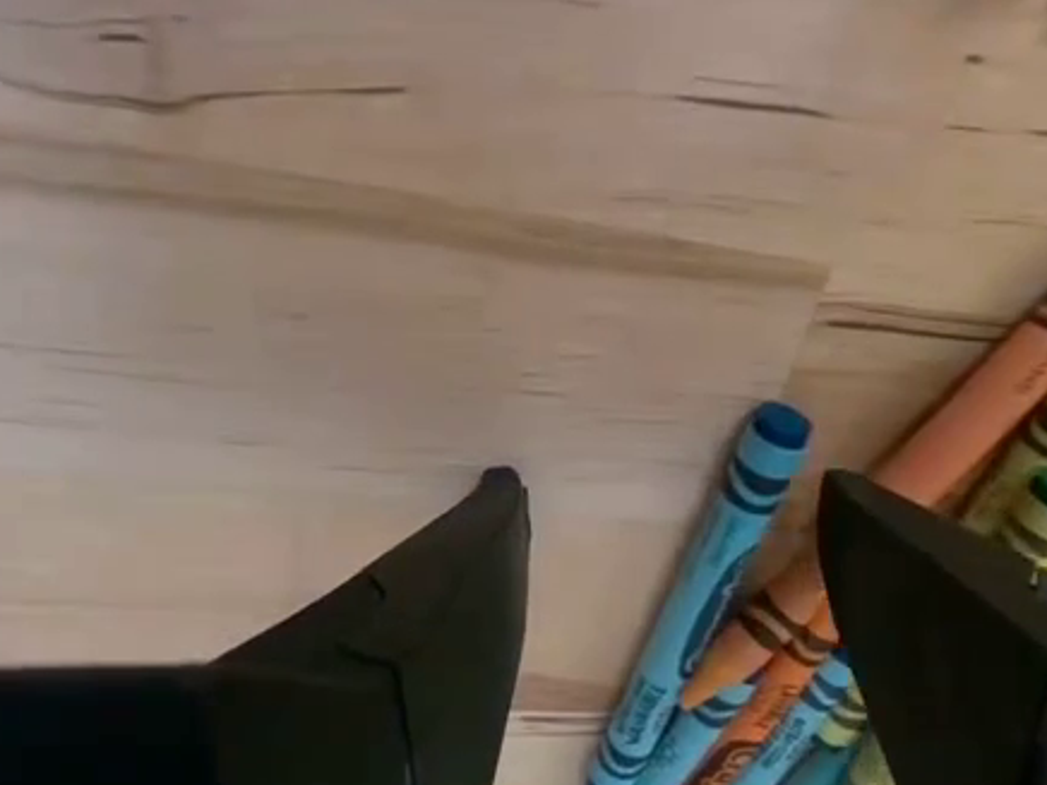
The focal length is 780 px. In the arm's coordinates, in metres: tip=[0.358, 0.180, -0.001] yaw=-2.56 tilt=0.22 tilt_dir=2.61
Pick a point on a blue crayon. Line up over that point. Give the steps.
Blue crayon: at (772, 445)
Spot straight below the gripper: (677, 471)
Error right in the image ≈ 0.012 m
Error up in the image ≈ 0.006 m
Image right, in the arm's axes = (cos(yaw), sin(yaw)) = (cos(-2.56), sin(-2.56)) = (-0.836, -0.549)
Image up, in the arm's axes = (-sin(yaw), cos(yaw)) = (0.549, -0.836)
Move = error right * image right + error up * image up = 0.012 * (-0.836, -0.549) + 0.006 * (0.549, -0.836) = (-0.007, -0.012) m
Goal = tip + move = (0.358, 0.180) + (-0.007, -0.012) = (0.351, 0.168) m
Distance to move = sqrt((-0.007)^2 + (-0.012)^2) = 0.014 m
Lined up already (within 0.02 m)? 0.014 < 0.02, so yes
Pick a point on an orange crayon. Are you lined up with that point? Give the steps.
Orange crayon: at (798, 658)
Spot straight below the gripper: (677, 471)
Error right in the image ≈ 0.021 m
Error up in the image ≈ -0.037 m
Image right, in the arm's axes = (cos(yaw), sin(yaw)) = (cos(-2.56), sin(-2.56)) = (-0.836, -0.549)
Image up, in the arm's axes = (-sin(yaw), cos(yaw)) = (0.549, -0.836)
Move = error right * image right + error up * image up = 0.021 * (-0.836, -0.549) + (-0.037) * (0.549, -0.836) = (-0.038, 0.019) m
Goal = tip + move = (0.358, 0.180) + (-0.038, 0.019) = (0.320, 0.199) m
Distance to move = sqrt((-0.038)^2 + 0.019^2) = 0.042 m
Lined up (within 0.02 m)? 0.042 >= 0.02, so no
